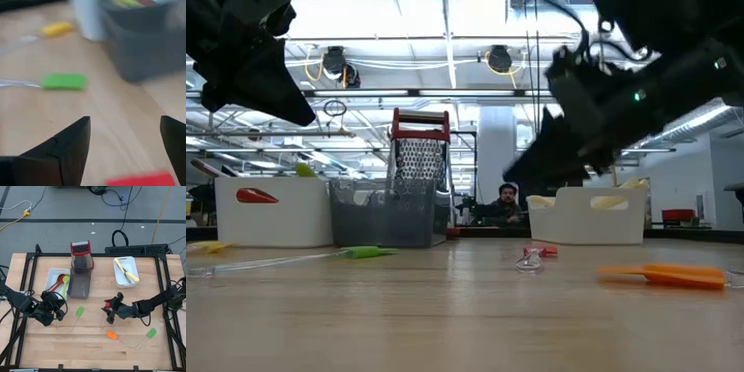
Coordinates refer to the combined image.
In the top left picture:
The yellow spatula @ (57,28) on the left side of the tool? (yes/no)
yes
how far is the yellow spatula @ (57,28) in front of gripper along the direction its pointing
about 277 mm
